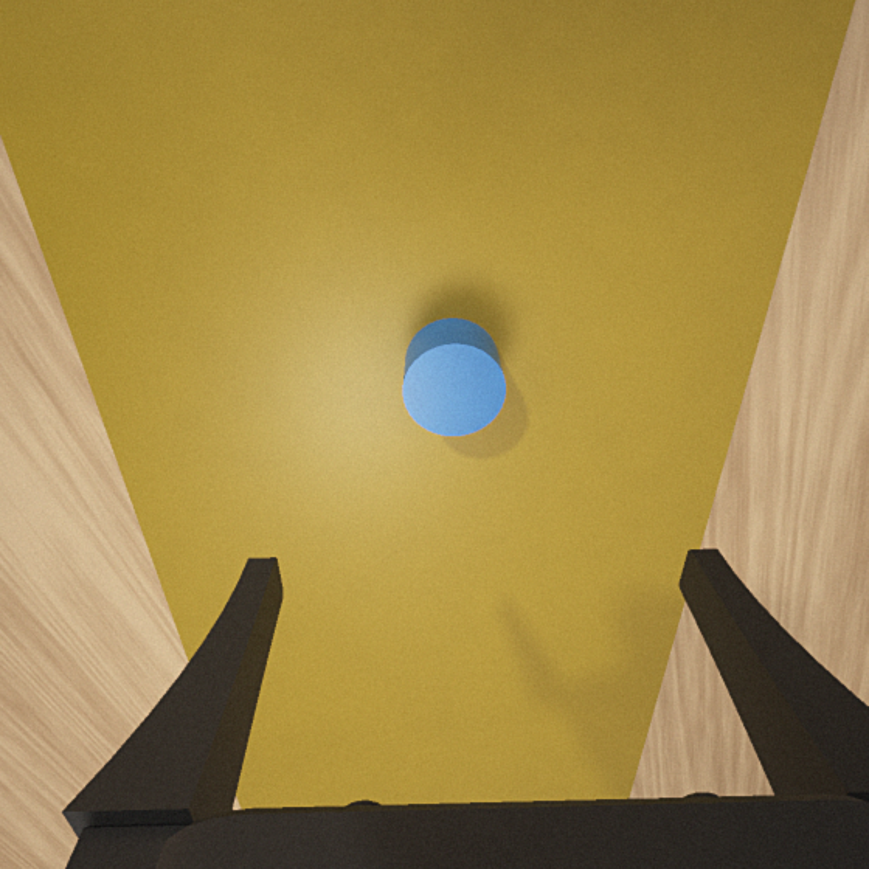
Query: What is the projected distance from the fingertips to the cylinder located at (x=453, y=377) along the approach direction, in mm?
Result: 95 millimetres.
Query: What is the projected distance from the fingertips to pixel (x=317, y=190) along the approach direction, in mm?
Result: 119 millimetres.
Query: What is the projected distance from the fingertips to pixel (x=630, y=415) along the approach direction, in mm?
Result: 118 millimetres.
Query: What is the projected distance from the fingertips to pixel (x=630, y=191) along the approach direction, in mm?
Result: 118 millimetres.
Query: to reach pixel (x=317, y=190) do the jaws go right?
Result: Nope.
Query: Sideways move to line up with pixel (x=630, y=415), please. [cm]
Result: 7.0 centimetres right.
